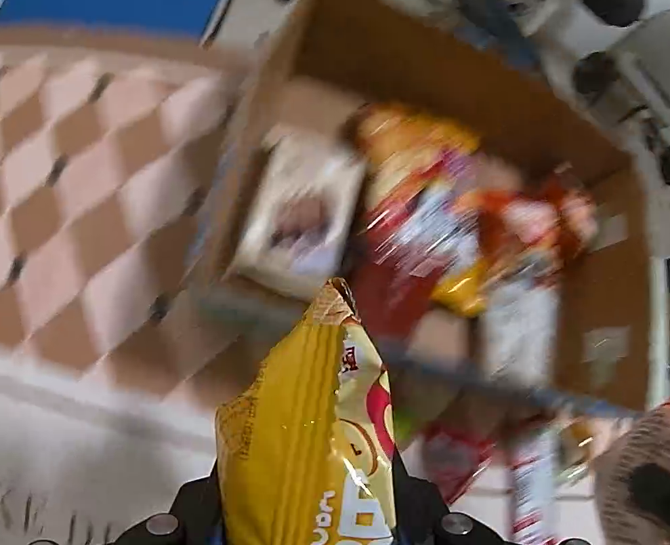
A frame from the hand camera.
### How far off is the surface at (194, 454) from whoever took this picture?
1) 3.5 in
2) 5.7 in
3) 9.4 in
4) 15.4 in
3

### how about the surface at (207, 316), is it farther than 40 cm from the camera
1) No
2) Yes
1

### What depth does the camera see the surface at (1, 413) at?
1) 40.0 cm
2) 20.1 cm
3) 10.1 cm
2

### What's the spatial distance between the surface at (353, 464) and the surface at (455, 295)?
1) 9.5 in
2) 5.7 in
1

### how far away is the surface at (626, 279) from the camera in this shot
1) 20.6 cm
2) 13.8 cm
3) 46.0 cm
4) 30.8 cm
4

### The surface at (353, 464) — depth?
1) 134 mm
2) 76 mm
2

